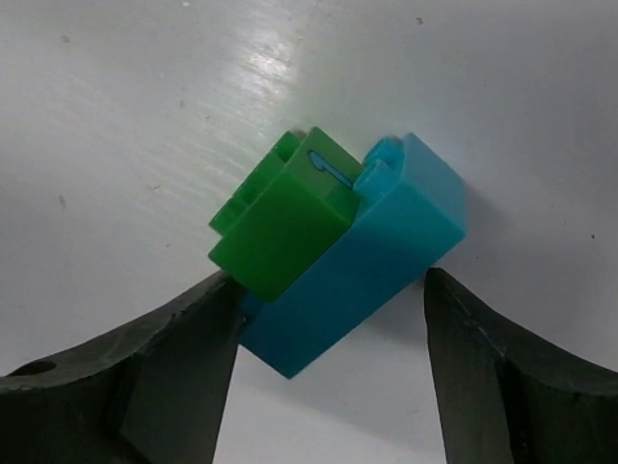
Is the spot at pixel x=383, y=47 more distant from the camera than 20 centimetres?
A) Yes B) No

B) No

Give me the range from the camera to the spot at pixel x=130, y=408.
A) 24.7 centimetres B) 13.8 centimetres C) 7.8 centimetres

C) 7.8 centimetres

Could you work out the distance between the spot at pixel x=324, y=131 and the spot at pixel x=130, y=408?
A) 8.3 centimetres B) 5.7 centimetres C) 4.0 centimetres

A) 8.3 centimetres

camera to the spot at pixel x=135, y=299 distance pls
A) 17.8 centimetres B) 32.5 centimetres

A) 17.8 centimetres

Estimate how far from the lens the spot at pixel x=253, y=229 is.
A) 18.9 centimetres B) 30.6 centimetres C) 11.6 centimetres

C) 11.6 centimetres

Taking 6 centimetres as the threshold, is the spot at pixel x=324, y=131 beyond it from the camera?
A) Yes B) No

A) Yes

